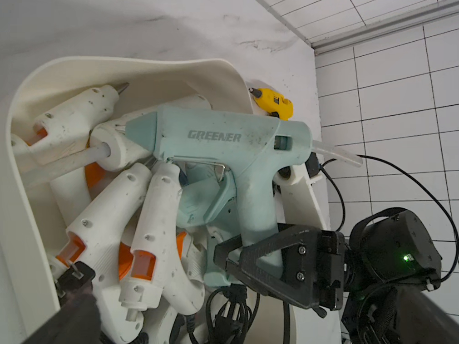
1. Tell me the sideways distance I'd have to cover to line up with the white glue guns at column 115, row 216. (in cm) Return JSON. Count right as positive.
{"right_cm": -9.2}
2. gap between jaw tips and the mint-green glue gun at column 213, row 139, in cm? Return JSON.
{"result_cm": 13.2}
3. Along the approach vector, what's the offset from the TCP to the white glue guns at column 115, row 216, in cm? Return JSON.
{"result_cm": 11.5}
